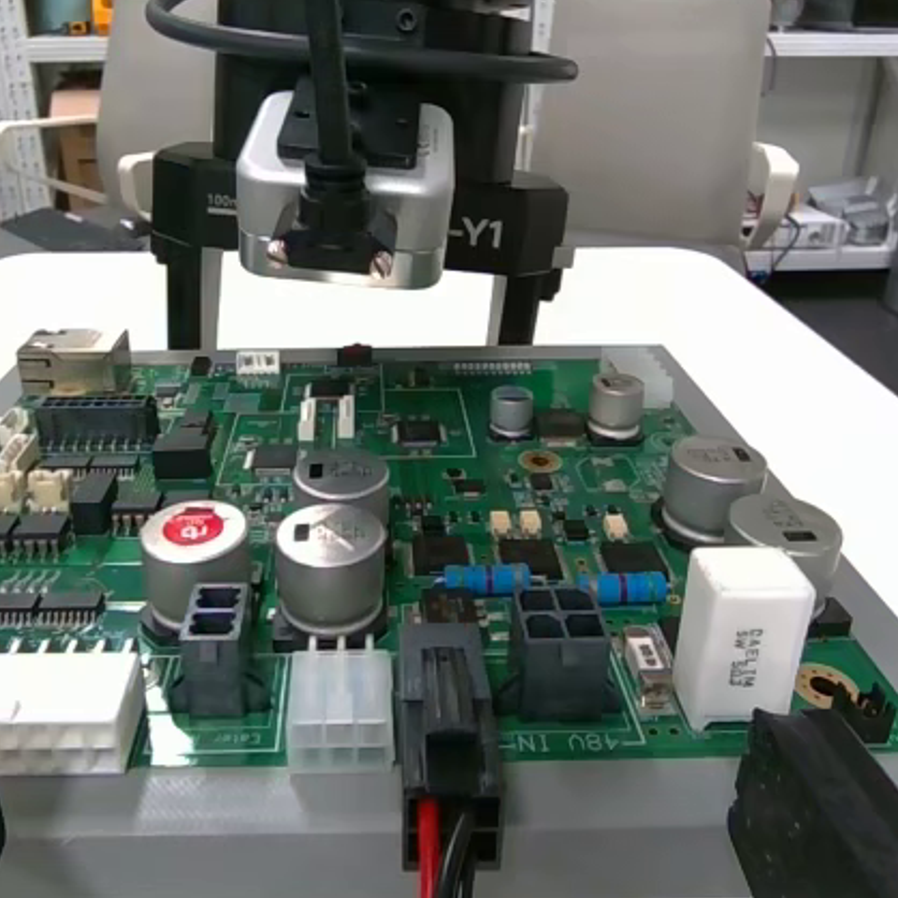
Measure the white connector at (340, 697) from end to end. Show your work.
True span ≈ 1.6 cm
Edges: (340, 645), (340, 772)
Span in pixels = 772 - 645 = 127 px
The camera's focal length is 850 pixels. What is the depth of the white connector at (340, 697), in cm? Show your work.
Distance = focal length · true span / span in pixels = 850 · 1.6 / 127 = 10.7 cm
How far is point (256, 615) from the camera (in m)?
0.141
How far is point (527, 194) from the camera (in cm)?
22.6
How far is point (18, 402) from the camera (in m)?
0.224
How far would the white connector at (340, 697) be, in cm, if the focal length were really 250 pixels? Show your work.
Distance = focal length · true span / span in pixels = 250 · 1.6 / 127 = 3.1 cm
